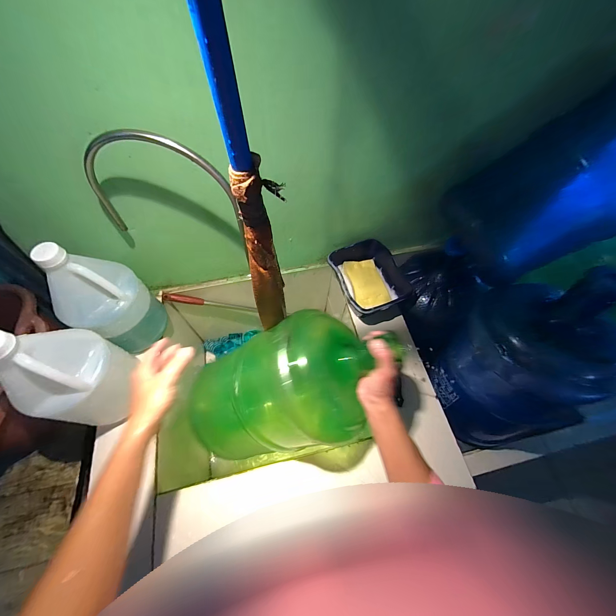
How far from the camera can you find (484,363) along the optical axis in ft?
1.725

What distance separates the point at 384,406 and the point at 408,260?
513mm

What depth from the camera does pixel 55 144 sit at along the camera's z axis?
0.444m

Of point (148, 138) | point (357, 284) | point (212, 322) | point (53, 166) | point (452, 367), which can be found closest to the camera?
point (148, 138)

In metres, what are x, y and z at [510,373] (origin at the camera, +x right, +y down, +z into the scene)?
(0.362, 0.117, 0.479)

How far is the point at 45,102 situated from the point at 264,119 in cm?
33.1

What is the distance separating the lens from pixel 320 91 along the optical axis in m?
0.417

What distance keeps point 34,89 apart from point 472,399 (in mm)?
950

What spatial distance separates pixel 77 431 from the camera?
0.617 m

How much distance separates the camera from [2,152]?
1.369 ft

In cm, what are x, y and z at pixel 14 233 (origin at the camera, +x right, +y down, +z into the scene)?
(-54.3, -13.8, 49.7)

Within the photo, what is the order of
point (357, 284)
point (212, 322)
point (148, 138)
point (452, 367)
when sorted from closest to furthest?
point (148, 138) < point (452, 367) < point (357, 284) < point (212, 322)

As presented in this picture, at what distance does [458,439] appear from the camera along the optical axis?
70.9 centimetres

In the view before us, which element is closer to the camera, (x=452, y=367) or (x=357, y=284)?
(x=452, y=367)

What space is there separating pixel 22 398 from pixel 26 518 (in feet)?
1.114

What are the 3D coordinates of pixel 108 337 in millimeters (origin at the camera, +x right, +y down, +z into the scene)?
(-403, 59, 542)

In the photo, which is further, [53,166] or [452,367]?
[452,367]

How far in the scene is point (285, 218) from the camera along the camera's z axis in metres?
0.640

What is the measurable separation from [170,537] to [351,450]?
1.218ft

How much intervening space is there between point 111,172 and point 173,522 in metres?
0.631

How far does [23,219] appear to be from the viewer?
491mm

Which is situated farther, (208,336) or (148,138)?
(208,336)

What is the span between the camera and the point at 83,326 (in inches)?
20.15
